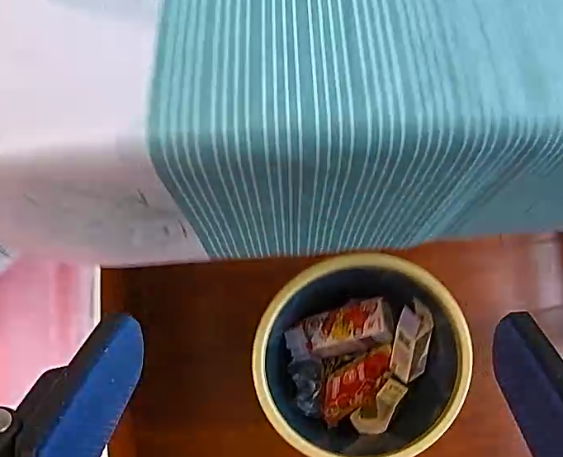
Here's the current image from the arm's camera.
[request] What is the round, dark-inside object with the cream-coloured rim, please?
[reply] A trash bin
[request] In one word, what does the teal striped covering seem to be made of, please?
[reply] Fabric
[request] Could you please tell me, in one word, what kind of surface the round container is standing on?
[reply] Floor
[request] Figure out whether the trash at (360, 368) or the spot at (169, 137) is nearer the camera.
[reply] spot at (169, 137)
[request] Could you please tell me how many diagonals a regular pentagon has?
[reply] A regular pentagon has five diagonals.
